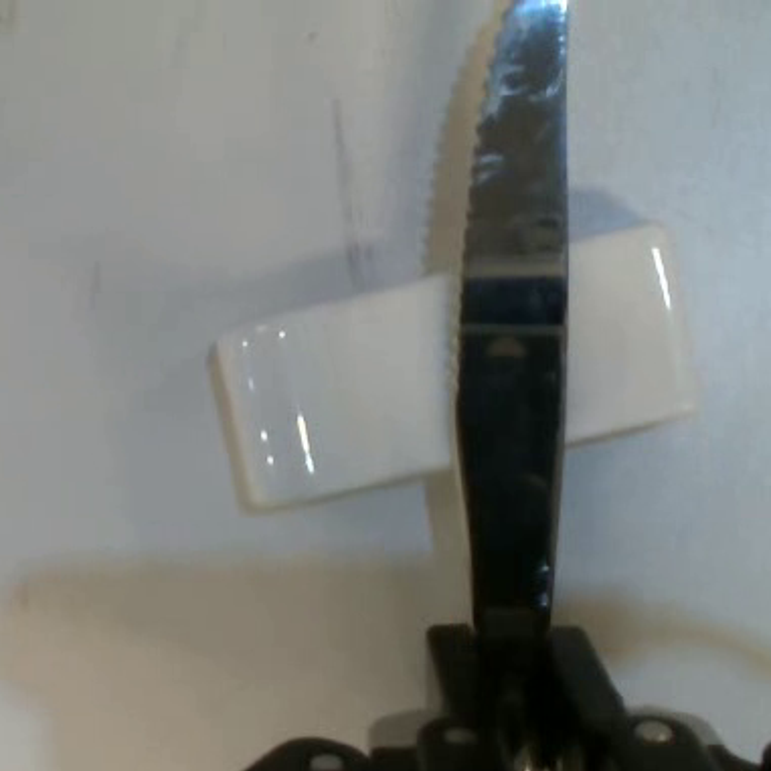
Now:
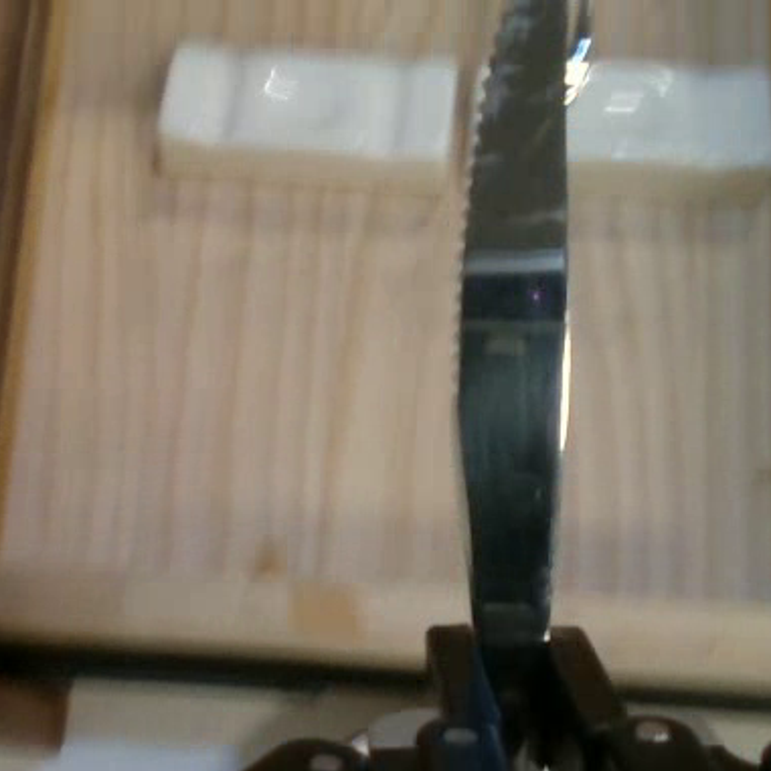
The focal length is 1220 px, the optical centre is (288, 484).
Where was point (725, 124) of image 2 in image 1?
out of view
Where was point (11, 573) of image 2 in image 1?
out of view
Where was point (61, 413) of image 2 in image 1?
out of view
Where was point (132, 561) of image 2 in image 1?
out of view
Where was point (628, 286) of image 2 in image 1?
out of view
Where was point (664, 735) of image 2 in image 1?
on the gripper
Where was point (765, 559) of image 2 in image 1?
out of view
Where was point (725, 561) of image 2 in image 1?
out of view
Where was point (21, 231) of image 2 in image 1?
out of view
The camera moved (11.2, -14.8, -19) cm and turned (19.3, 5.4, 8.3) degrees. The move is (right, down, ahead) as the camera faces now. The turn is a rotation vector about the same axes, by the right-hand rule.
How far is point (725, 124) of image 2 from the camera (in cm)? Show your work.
Match in image 1: out of view, so can't triangulate
Depth by eye ≈ 44.1 cm
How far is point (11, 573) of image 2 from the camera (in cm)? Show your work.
Match in image 1: out of view, so can't triangulate
Depth by eye ≈ 33.8 cm
